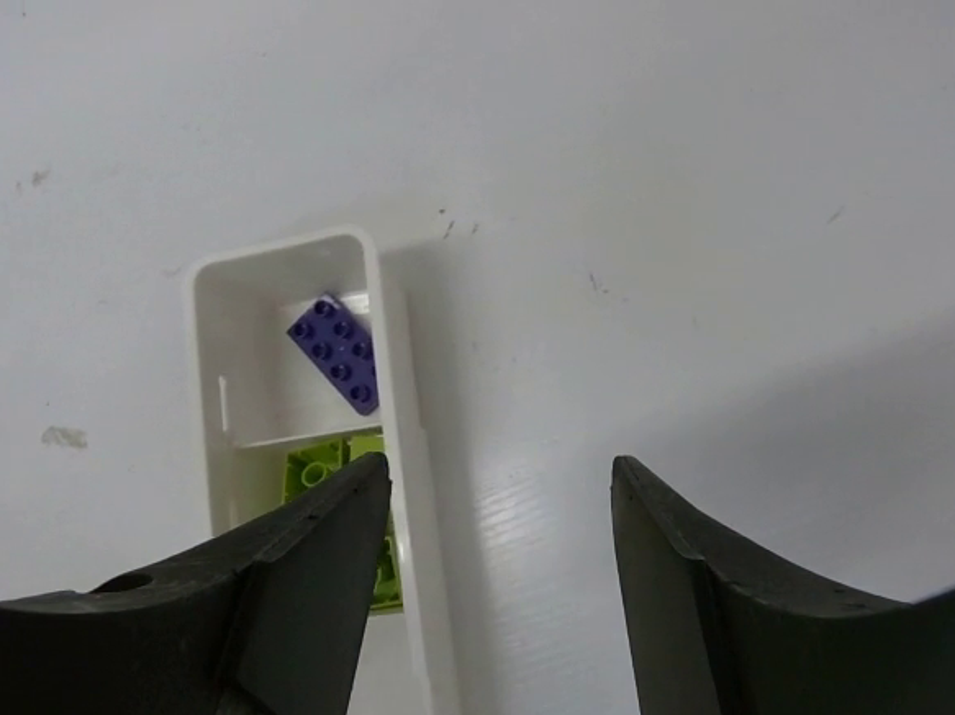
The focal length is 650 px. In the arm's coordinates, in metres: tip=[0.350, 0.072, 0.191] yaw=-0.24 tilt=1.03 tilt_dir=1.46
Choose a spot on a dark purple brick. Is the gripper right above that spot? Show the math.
Dark purple brick: pixel (328, 334)
Going straight down, the gripper lands at: (585, 479)
Gap right in the image ≈ -0.134 m
Gap up in the image ≈ 0.075 m
Image right, in the arm's axes = (cos(yaw), sin(yaw)) = (cos(-0.24), sin(-0.24)) = (0.971, -0.238)
Image up, in the arm's axes = (-sin(yaw), cos(yaw)) = (0.238, 0.971)
Move = gap right × image right + gap up × image up = -0.134 × (0.971, -0.238) + 0.075 × (0.238, 0.971) = (-0.112, 0.105) m
Goal = tip + move = (0.350, 0.072) + (-0.112, 0.105) = (0.238, 0.177) m
Distance to move = √((-0.112)² + 0.105²) = 0.154 m
Lined up (within 0.02 m)? 0.154 ≥ 0.02, so no
